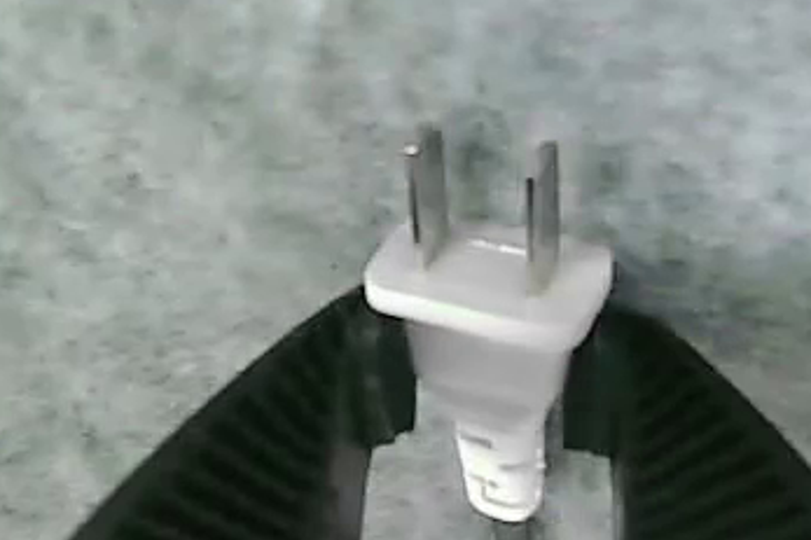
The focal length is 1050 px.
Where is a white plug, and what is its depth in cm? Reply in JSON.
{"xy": [496, 302], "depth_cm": 10.6}
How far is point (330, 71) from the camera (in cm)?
10.6
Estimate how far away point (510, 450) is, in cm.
12.2
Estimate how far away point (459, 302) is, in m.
0.106
